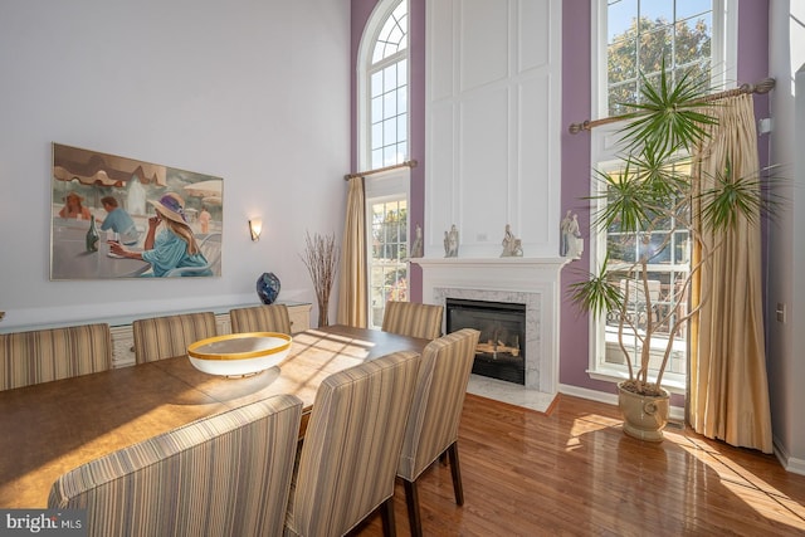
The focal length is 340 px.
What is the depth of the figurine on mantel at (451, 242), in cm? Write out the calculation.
Edge pixels: (451, 225), (451, 257)
Physical span ≈ 36.6 cm
Span in the image = 257 − 225 = 32 px
Depth = focal length × physical span / span in the image = 340 × 36.6 / 32 = 388.9 cm
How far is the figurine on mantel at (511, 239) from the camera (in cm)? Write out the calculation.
Edge pixels: (507, 223), (507, 257)
Physical span ≈ 33.5 cm
Span in the image = 257 − 223 = 34 px
Depth = focal length × physical span / span in the image = 340 × 33.5 / 34 = 335.0 cm
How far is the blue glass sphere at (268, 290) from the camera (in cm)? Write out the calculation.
Edge pixels: (268, 272), (268, 305)
Physical span ≈ 36.5 cm
Span in the image = 305 − 272 = 33 px
Depth = focal length × physical span / span in the image = 340 × 36.5 / 33 = 376.1 cm
